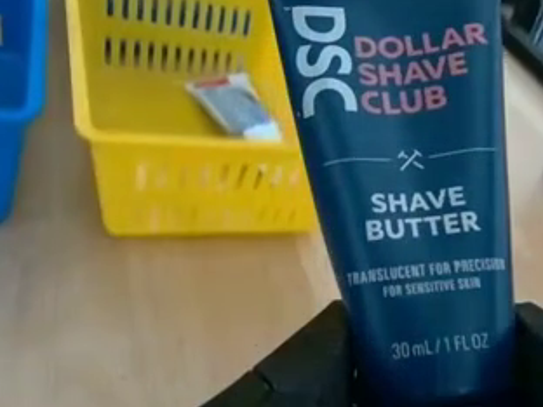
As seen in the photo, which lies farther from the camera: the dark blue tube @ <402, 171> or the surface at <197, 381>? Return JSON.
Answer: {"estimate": "surface at <197, 381>"}
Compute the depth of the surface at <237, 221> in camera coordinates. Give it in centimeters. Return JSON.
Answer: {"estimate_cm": 23.5}
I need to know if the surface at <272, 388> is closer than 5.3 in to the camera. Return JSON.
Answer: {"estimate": true}
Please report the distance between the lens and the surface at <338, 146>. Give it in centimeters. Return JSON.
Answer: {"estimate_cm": 8.3}
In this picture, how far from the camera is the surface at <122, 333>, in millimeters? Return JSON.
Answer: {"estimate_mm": 198}
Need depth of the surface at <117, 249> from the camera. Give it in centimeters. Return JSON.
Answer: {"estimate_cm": 22.7}
